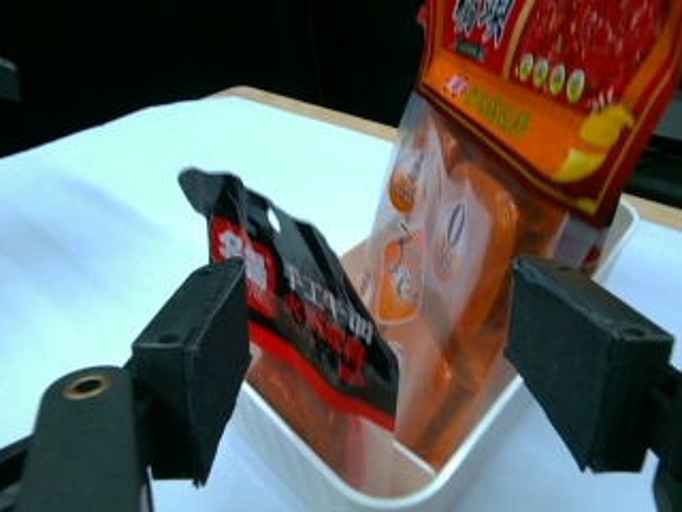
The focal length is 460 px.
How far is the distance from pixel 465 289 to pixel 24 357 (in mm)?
302

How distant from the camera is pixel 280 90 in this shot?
5.490 ft

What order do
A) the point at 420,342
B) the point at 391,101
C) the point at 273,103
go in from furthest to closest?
the point at 391,101 → the point at 273,103 → the point at 420,342

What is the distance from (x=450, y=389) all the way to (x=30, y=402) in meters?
0.258

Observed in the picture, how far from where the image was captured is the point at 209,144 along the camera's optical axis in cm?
57.6

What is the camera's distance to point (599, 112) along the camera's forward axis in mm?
131

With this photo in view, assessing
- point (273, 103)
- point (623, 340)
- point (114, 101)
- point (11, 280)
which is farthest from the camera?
point (114, 101)

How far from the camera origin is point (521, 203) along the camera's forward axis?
0.518ft

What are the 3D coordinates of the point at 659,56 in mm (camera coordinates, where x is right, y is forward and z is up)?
(80, 115, 50)

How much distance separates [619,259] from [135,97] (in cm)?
133.6

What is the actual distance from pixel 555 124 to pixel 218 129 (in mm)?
536

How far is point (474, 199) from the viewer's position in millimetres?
183

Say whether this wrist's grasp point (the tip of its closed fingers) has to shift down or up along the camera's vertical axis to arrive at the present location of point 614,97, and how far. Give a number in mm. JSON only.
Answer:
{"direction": "up", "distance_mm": 50}

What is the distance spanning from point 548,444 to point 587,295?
0.692ft

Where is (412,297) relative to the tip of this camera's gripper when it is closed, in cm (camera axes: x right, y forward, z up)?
(2.6, 11.6, -1.4)

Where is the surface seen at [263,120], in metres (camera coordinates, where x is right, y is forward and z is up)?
(-0.106, 0.632, 0.185)

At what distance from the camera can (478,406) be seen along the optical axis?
0.187 m

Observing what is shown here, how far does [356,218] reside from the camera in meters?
0.432

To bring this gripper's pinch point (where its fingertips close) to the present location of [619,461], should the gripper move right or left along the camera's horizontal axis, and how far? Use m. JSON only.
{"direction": "right", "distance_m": 0.035}

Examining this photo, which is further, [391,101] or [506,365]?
[391,101]

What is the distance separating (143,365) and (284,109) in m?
0.635

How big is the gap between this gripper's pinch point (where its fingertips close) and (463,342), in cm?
8.9

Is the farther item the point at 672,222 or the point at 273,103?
the point at 273,103

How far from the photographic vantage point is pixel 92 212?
459 millimetres

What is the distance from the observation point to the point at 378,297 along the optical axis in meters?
0.264

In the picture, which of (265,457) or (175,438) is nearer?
(175,438)

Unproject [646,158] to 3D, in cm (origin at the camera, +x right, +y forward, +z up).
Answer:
(124.6, 187.6, 39.5)
